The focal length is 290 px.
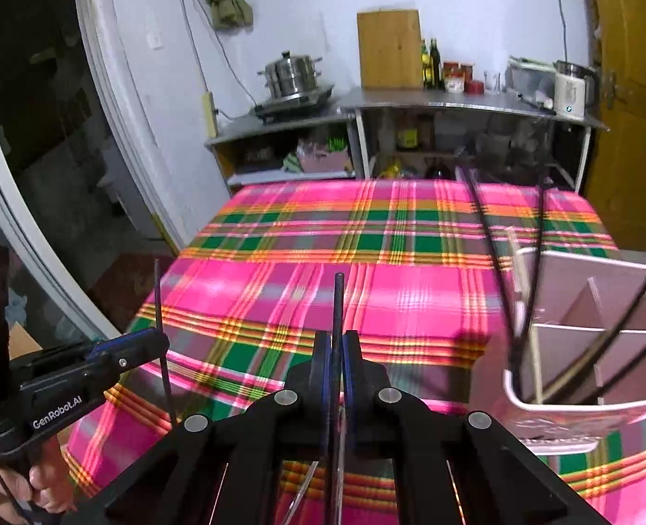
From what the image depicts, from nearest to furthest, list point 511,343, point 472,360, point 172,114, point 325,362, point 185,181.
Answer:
point 325,362 → point 511,343 → point 472,360 → point 172,114 → point 185,181

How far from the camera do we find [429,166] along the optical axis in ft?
4.756

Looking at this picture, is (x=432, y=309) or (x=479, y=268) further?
(x=479, y=268)

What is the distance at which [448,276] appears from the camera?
1.078 feet

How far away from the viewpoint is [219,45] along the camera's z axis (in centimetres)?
115.8

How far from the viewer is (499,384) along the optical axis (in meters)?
0.144

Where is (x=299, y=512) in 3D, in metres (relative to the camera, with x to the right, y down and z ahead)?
(-0.022, 0.208, 0.173)

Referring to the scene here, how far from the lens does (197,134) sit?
119.7 centimetres

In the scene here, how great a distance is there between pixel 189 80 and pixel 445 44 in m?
1.249

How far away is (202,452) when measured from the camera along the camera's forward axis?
0.184 feet

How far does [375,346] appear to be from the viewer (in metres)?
0.286

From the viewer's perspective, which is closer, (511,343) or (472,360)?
(511,343)

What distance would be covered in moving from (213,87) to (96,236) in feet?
7.830

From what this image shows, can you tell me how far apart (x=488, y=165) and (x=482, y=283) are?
1.148m

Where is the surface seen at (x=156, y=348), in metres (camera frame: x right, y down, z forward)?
(-0.111, 0.056, 0.163)

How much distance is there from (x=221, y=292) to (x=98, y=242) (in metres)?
2.976

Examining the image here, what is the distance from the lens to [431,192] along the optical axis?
0.480m
